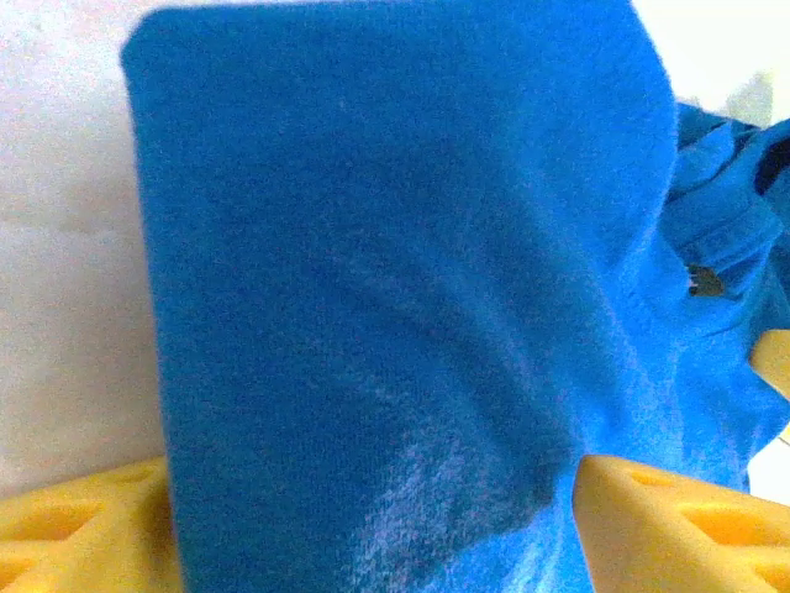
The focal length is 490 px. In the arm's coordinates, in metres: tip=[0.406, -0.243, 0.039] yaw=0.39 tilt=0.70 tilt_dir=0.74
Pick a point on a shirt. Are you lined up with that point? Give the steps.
Shirt: at (395, 272)
Going straight down, the gripper lands at: (391, 477)
Gap right in the picture ≈ -0.002 m
Gap up in the picture ≈ 0.041 m
Picture right, in the arm's axes = (cos(yaw), sin(yaw)) = (cos(0.39), sin(0.39)) = (0.925, 0.380)
Picture up, in the arm's axes = (-sin(yaw), cos(yaw)) = (-0.380, 0.925)
Move = gap right × picture right + gap up × picture up = -0.002 × (0.925, 0.380) + 0.041 × (-0.380, 0.925) = (-0.017, 0.037) m
Target = tip + move = (0.406, -0.243) + (-0.017, 0.037) = (0.389, -0.206) m
Distance to move = √((-0.017)² + 0.037²) = 0.041 m
Lined up (within 0.02 m)? 0.041 ≥ 0.02, so no
